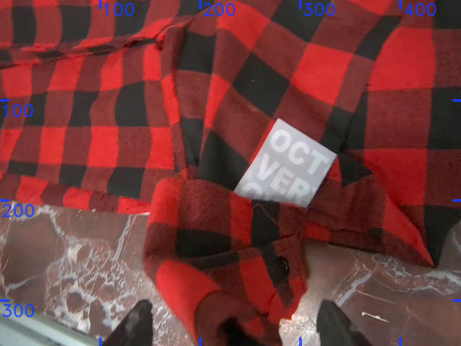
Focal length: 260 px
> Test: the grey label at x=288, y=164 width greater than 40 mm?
Yes
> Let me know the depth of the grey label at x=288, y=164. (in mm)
About 193 mm
